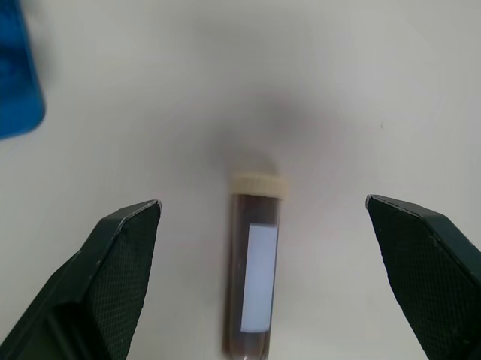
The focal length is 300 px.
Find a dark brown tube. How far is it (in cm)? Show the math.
Pixel: (255, 270)
Endpoints: (231, 265), (274, 269)
Size in the image = sqrt((274 - 231)^2 + (269 - 265)^2) = 43 px
Physical size ≈ 2.3 cm
Depth = focal length * physical size / size in the image = 300 * 2.3 / 43 = 16.0 cm
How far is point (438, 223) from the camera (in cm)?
7.0
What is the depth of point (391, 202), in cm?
8.7
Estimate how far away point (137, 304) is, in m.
0.078
